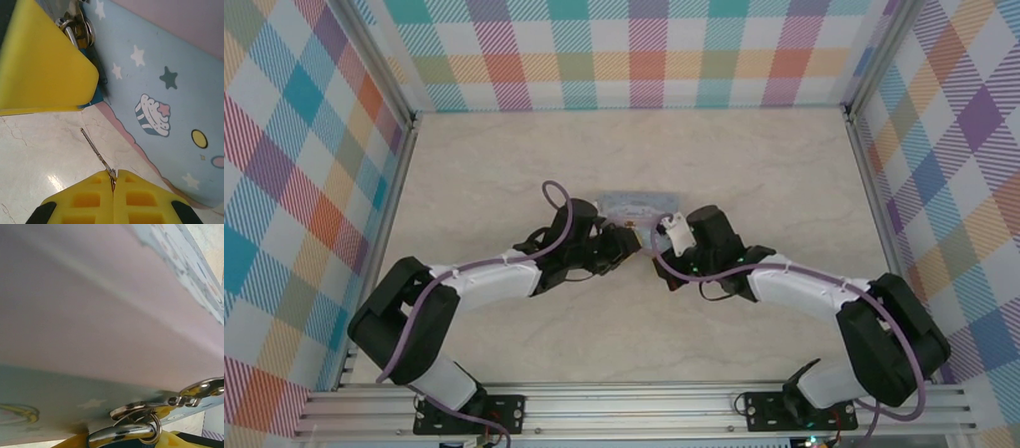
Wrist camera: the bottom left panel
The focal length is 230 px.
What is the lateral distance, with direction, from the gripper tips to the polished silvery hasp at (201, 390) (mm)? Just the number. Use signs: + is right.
26

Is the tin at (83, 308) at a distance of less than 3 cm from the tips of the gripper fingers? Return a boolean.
false

